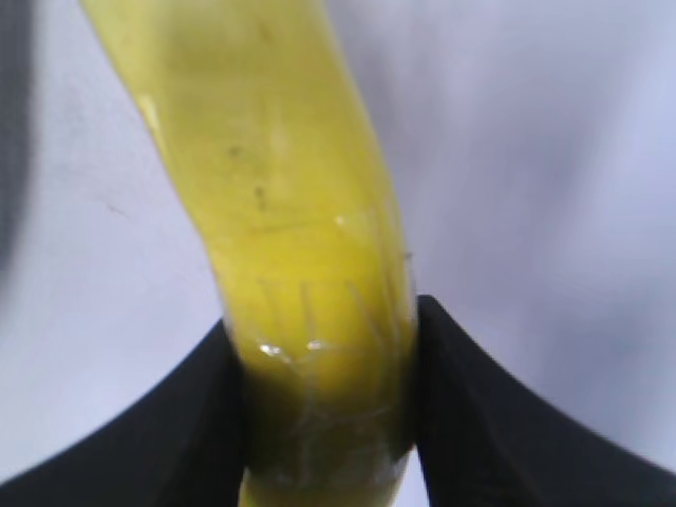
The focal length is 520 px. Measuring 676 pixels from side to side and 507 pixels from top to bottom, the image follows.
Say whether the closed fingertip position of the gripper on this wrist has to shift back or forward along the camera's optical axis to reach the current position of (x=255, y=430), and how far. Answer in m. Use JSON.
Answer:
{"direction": "back", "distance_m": 0.025}

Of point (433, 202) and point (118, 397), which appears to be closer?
point (433, 202)

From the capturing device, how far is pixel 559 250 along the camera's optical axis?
16.6cm

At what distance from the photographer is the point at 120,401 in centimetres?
19.9

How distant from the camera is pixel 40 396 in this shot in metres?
0.198

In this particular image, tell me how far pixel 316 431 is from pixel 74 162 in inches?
4.66

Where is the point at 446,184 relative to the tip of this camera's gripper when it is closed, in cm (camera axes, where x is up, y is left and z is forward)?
(4.1, -3.3, 3.6)

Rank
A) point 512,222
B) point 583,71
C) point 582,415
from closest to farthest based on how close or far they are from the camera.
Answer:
point 583,71 < point 512,222 < point 582,415

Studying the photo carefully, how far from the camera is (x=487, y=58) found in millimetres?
141

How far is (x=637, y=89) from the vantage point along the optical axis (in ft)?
0.472

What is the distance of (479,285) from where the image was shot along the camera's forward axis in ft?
0.565

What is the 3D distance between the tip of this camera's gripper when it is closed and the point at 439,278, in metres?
0.062

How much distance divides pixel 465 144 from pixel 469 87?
16 millimetres

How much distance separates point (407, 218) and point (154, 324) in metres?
0.097

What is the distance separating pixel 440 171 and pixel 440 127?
0.53 inches

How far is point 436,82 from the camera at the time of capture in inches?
5.66

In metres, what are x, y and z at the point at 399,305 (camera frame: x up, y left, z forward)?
(-0.013, -0.010, 0.091)

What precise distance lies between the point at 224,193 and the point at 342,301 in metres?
0.025

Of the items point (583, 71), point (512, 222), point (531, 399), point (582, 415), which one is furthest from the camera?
point (582, 415)

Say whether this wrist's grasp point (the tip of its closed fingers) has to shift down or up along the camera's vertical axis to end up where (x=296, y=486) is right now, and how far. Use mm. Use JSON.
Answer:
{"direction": "down", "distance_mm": 20}

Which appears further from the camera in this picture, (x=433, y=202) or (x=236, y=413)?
(x=433, y=202)

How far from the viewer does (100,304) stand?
0.182 m

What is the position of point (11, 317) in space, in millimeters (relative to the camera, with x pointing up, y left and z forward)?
(-29, 114, 181)

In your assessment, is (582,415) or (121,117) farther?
(582,415)

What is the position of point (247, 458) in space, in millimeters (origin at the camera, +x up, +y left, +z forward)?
(-43, 18, 100)

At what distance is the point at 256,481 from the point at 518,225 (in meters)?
0.108

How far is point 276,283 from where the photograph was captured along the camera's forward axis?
8.4 centimetres
